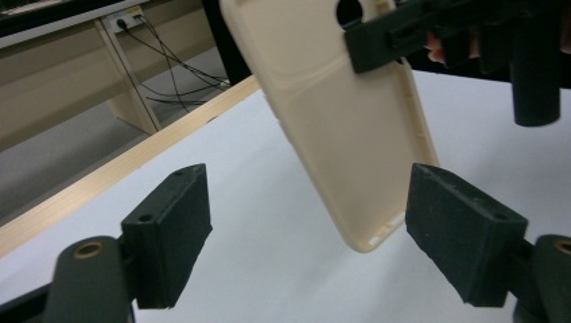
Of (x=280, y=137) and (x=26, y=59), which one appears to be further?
(x=26, y=59)

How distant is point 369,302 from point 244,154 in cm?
24.1

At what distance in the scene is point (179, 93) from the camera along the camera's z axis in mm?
2046

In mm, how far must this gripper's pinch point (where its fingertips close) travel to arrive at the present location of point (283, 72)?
62

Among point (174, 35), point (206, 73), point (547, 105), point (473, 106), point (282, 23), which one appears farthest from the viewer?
point (206, 73)

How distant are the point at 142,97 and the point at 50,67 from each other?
0.413 m

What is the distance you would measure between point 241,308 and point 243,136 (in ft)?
0.824

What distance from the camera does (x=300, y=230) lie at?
0.929ft

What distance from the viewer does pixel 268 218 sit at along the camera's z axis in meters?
0.301

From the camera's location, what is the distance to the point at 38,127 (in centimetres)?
130.5

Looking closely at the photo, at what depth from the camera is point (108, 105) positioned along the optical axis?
2188 mm

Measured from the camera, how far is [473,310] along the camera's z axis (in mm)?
207

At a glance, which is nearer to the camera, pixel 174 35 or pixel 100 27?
pixel 100 27

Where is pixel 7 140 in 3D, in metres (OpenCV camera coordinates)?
(-1.190, -0.091, 1.244)

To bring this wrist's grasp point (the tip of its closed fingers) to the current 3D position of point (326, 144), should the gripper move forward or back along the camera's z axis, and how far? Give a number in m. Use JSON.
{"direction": "forward", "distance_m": 0.048}

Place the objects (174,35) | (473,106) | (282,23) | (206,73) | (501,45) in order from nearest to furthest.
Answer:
1. (282,23)
2. (501,45)
3. (473,106)
4. (174,35)
5. (206,73)

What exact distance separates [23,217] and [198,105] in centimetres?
158.8

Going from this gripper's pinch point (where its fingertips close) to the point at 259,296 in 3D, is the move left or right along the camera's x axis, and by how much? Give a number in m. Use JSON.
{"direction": "left", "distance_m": 0.030}

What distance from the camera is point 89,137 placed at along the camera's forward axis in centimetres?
187.8

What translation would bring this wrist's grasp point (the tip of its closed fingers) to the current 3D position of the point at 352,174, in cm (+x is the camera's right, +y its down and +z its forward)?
(3.1, 0.0, 6.1)

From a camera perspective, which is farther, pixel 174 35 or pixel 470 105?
pixel 174 35

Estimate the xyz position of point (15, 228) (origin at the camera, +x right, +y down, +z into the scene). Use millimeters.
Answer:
(-350, 86, 377)

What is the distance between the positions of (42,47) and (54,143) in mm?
931

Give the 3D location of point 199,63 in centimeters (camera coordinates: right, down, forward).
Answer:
(-59.0, -68.4, 203.0)

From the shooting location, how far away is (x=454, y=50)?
19.0 cm

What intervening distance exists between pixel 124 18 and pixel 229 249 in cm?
152.1

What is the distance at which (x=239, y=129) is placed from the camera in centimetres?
44.5
